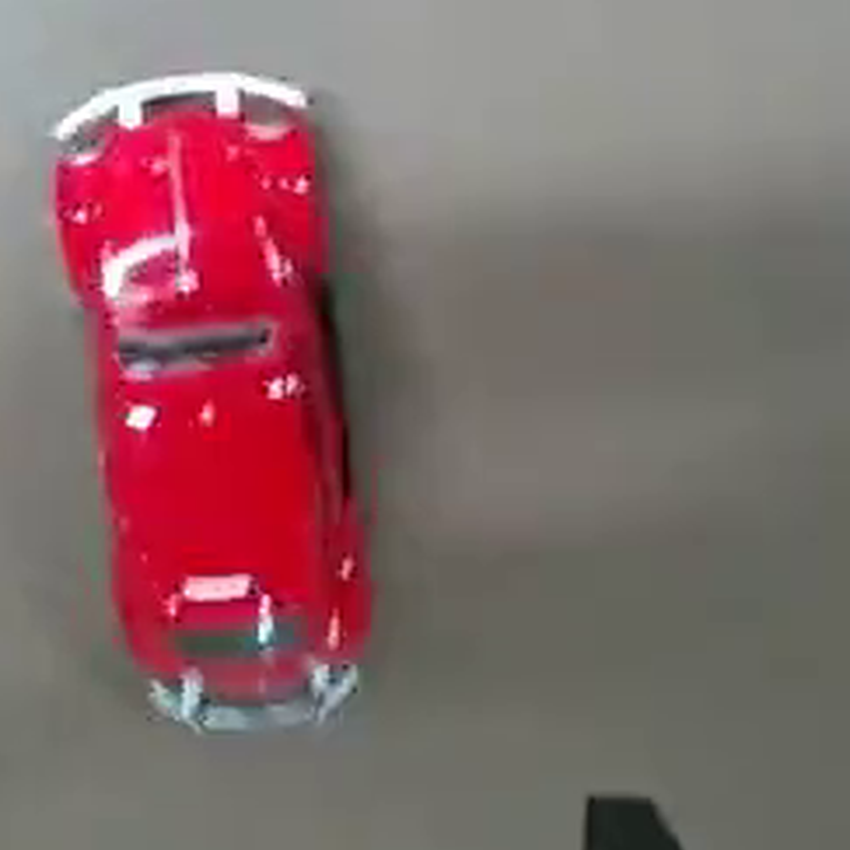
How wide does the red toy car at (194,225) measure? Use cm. 3.9
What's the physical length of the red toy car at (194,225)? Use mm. 117
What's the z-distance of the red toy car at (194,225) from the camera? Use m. 0.210
